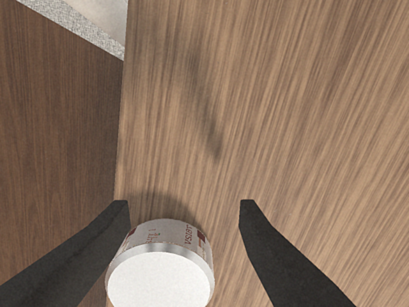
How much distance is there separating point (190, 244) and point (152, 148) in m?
0.080

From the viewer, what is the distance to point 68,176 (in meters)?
0.618

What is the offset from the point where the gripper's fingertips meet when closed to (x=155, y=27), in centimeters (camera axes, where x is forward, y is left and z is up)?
(0.4, 2.0, 12.0)

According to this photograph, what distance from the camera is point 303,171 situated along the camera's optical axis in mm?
144

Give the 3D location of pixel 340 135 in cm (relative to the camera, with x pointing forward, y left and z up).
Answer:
(13.7, -10.9, 1.5)

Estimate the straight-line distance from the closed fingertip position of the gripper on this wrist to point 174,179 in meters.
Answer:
0.041

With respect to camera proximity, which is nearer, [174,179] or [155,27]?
[155,27]

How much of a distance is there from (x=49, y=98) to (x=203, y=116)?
573mm

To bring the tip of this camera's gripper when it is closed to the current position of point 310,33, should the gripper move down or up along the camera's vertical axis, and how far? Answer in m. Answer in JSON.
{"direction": "up", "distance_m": 0.120}

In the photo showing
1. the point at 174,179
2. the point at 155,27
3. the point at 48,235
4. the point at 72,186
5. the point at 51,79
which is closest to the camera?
the point at 155,27

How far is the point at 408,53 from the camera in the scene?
0.121 meters

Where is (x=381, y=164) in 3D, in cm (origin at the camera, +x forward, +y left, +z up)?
(14.5, -15.1, -0.9)

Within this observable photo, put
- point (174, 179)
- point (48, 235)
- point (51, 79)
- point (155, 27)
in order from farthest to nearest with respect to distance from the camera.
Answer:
point (48, 235) → point (51, 79) → point (174, 179) → point (155, 27)

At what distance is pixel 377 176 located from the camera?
14.8cm

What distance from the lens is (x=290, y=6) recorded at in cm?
11.1

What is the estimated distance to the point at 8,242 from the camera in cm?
44.1

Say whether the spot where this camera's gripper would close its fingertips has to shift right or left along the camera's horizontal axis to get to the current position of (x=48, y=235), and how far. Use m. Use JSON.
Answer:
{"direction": "left", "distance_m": 0.515}

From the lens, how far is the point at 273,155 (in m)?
0.139

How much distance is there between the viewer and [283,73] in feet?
0.400

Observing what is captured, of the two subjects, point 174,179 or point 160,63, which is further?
point 174,179

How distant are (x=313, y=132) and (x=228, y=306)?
7.90 inches

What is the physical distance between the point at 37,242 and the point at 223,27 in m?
0.774

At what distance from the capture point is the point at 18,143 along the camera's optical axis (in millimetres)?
417

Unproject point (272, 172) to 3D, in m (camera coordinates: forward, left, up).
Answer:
(0.144, -0.057, -0.016)

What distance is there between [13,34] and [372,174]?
65.0cm

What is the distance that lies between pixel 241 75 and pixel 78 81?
671 mm

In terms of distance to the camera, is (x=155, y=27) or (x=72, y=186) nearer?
(x=155, y=27)
